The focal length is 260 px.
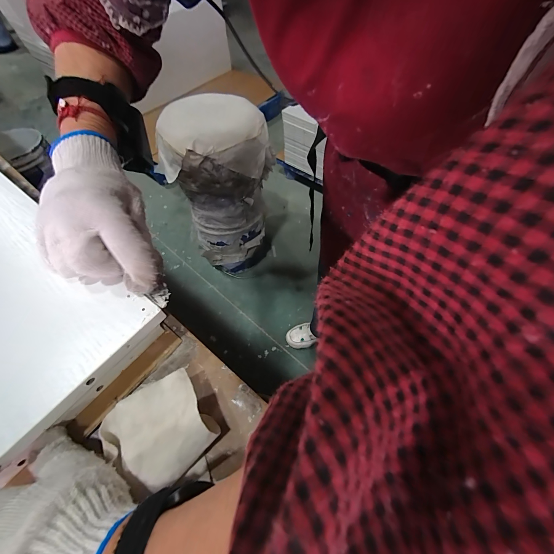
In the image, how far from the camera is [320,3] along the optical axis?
0.135 meters

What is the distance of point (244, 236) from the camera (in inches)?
42.32

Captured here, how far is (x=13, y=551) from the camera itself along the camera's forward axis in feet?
0.405

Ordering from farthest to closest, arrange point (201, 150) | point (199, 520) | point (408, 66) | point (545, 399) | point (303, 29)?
1. point (201, 150)
2. point (303, 29)
3. point (408, 66)
4. point (199, 520)
5. point (545, 399)

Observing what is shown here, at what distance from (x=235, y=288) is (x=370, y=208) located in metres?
0.954

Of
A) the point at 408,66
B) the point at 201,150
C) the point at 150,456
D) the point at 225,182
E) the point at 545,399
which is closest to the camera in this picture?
the point at 545,399

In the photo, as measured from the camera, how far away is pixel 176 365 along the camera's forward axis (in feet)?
0.791

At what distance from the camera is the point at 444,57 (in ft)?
0.376

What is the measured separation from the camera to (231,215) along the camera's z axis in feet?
3.138

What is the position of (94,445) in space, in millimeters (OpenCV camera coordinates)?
(-146, 135, 209)

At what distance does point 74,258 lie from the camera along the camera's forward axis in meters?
0.189

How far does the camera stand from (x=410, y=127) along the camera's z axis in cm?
14.9

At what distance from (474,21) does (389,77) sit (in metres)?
0.035

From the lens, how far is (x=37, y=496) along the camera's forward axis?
5.65 inches

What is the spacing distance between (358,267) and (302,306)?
107.3cm

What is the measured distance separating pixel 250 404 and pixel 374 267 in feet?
0.643

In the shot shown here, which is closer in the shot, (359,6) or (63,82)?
(359,6)

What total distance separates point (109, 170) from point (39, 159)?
1.550m

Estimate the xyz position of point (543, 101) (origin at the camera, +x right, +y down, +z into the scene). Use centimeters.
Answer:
(3.6, -2.4, 3.5)

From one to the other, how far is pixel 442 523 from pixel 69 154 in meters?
0.308

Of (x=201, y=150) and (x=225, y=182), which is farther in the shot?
(x=225, y=182)

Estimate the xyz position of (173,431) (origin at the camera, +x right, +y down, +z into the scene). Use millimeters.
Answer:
(-73, 108, 183)
